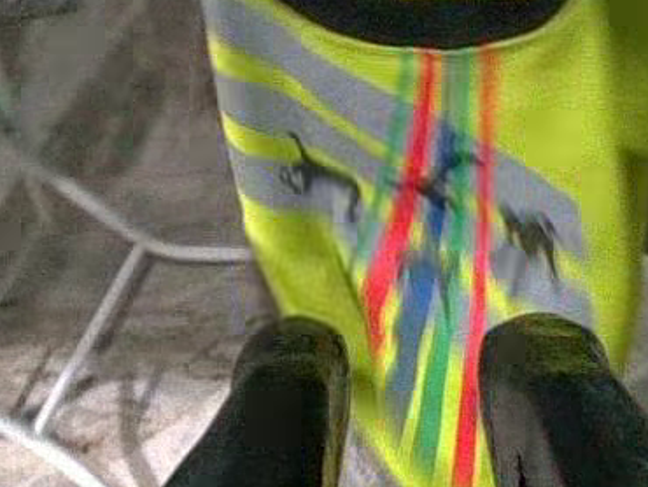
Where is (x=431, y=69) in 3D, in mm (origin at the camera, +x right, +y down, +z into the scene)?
(39, -61, 257)

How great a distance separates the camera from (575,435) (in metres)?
0.07

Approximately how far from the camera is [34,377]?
1.12 meters

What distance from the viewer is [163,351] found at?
1.07 m

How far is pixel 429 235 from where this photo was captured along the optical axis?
296 millimetres

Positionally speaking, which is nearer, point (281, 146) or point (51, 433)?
point (281, 146)

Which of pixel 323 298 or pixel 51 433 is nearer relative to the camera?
pixel 323 298

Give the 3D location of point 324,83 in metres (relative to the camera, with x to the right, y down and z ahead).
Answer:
(0.001, -0.059, 0.273)

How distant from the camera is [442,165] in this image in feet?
0.92

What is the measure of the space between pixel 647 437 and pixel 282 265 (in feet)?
0.82

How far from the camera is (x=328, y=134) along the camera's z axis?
0.28 m

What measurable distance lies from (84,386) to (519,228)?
36.67 inches

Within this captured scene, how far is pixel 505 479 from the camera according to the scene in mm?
86

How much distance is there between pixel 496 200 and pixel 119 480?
0.83 meters

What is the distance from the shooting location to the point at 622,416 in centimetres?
6.7

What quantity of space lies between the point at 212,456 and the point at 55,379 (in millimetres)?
1127

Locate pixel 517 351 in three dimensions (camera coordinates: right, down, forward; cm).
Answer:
(2.4, 1.3, 8.7)

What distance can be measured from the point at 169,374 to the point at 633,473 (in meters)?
1.03

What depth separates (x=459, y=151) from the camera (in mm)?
276

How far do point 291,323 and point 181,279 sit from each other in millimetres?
1084
